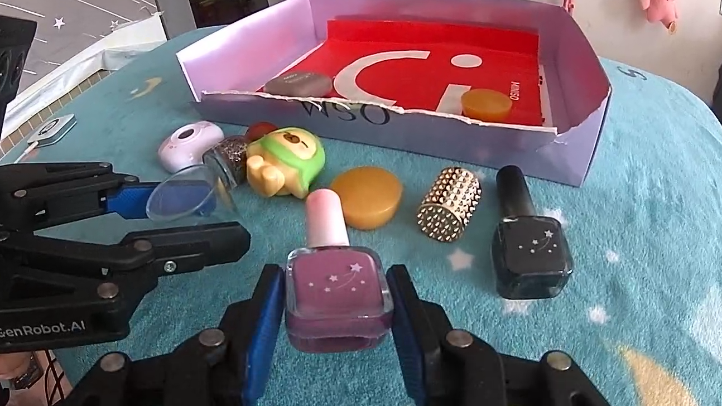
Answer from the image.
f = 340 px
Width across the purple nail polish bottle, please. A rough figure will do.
3 centimetres.
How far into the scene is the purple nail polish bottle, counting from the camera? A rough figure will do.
10 centimetres.
